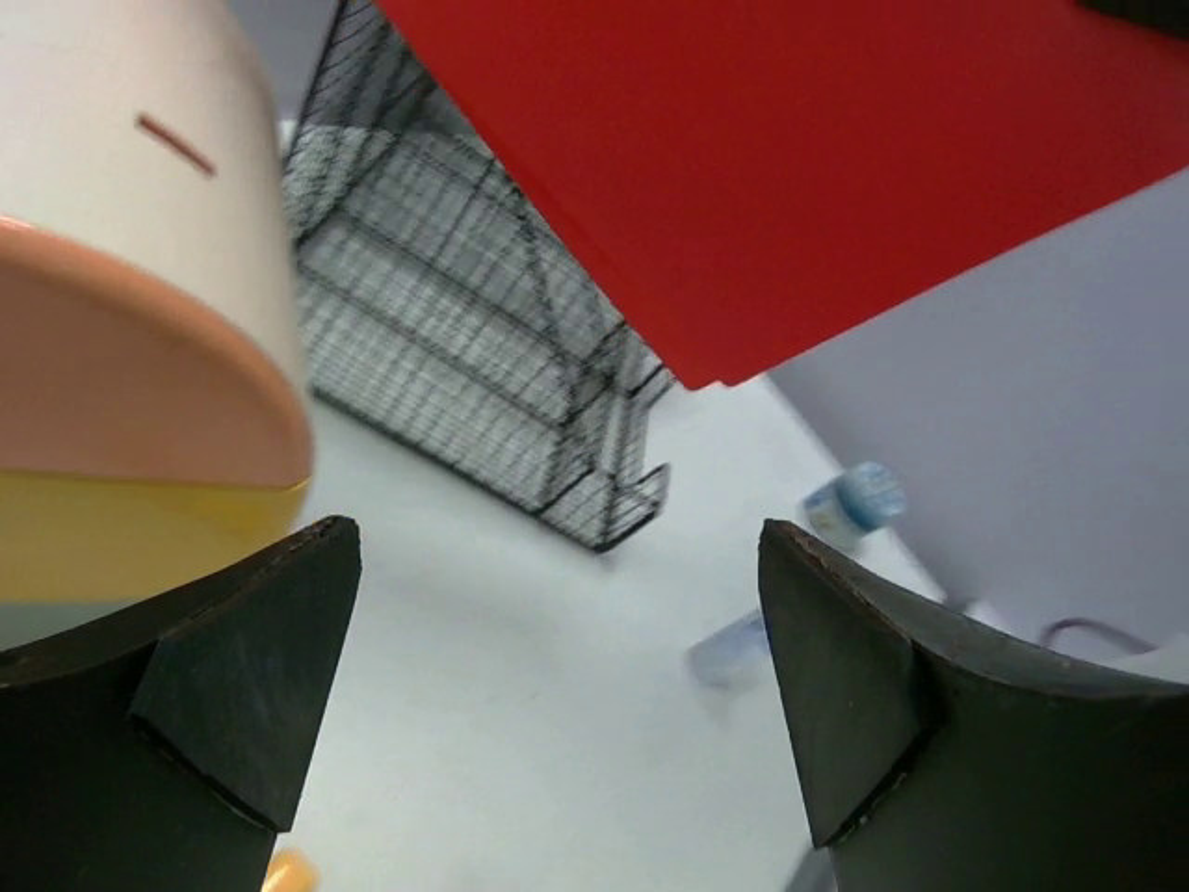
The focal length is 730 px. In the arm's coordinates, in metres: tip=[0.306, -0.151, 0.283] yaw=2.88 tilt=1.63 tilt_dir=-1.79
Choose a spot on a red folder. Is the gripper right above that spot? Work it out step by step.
Red folder: pixel (766, 171)
Where the gripper would land: (220, 849)
Error right in the picture ≈ 0.071 m
Error up in the picture ≈ 0.191 m
Picture right, in the arm's axes = (cos(yaw), sin(yaw)) = (cos(2.88), sin(2.88)) = (-0.966, 0.259)
Picture up, in the arm's axes = (-sin(yaw), cos(yaw)) = (-0.259, -0.966)
Move = error right * picture right + error up * picture up = 0.071 * (-0.966, 0.259) + 0.191 * (-0.259, -0.966) = (-0.118, -0.166) m
Goal = tip + move = (0.306, -0.151) + (-0.118, -0.166) = (0.188, -0.317) m
Distance to move = sqrt((-0.118)^2 + (-0.166)^2) = 0.204 m
Lined up (within 0.02 m)? 0.204 >= 0.02, so no
